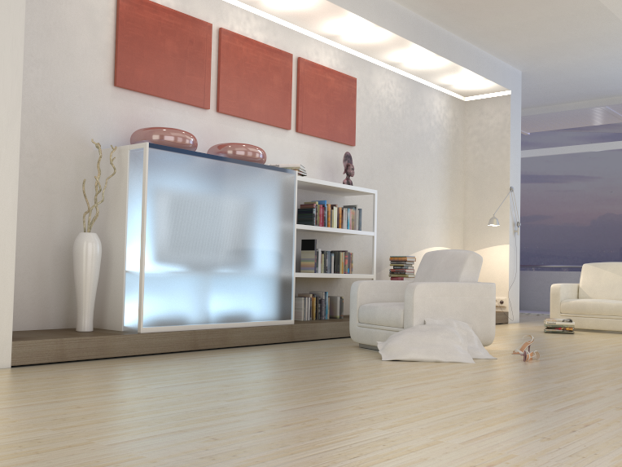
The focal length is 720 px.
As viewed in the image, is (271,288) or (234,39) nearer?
(271,288)

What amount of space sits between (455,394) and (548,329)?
4.90 meters

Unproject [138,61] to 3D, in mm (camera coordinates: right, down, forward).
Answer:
(-1434, -1431, 6077)

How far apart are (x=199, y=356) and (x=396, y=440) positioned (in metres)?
2.83

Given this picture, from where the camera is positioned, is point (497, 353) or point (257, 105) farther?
point (257, 105)

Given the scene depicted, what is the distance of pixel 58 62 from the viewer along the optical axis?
556cm

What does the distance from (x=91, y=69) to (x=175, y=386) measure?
302cm

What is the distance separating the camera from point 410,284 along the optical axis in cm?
559

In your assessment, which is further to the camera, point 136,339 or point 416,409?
point 136,339

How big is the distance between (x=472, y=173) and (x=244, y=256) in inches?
206

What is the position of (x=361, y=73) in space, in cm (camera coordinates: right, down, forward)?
(60, -189, 855)

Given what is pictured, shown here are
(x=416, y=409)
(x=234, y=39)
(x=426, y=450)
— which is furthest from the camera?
(x=234, y=39)

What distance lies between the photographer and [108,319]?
5.52m

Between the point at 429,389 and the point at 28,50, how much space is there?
379 centimetres

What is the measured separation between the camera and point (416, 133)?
944 centimetres

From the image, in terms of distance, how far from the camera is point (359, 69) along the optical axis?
8.51 metres

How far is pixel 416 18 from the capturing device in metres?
8.16

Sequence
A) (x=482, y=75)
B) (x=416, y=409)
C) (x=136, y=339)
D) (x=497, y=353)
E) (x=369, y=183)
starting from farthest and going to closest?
1. (x=482, y=75)
2. (x=369, y=183)
3. (x=497, y=353)
4. (x=136, y=339)
5. (x=416, y=409)

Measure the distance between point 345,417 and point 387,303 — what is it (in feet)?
9.54

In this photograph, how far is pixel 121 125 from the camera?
598 cm

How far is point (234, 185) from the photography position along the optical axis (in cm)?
600

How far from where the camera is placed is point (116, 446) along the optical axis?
2536 mm

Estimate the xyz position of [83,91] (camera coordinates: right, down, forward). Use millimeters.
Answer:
(-1782, -1109, 5721)
